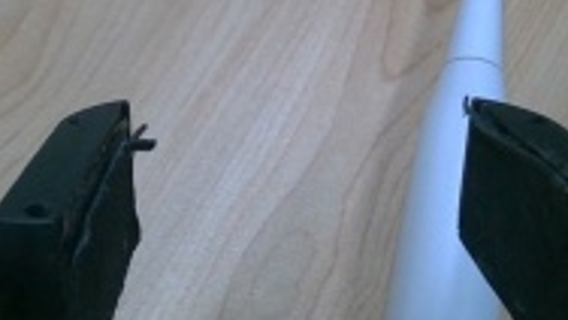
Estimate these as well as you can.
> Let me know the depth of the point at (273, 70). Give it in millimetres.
About 194 mm.
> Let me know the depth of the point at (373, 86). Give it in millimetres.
About 194 mm.
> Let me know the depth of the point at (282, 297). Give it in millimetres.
About 170 mm.
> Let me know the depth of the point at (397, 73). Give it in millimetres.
About 196 mm.
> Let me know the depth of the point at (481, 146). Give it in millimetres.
About 96 mm.
